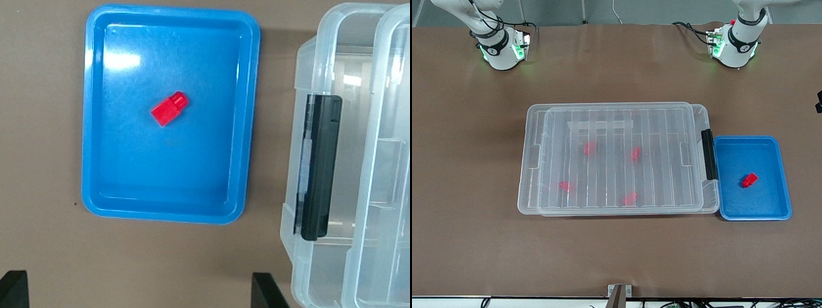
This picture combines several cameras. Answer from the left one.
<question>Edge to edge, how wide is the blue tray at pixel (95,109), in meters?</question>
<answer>The blue tray at pixel (95,109): about 0.270 m.</answer>
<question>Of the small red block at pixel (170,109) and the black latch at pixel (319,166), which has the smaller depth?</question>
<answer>The black latch, I think.</answer>
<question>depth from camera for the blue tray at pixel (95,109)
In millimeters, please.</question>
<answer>Approximately 615 mm.</answer>
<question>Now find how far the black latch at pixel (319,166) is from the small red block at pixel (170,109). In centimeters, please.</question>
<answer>I'd say 24.4 cm.</answer>
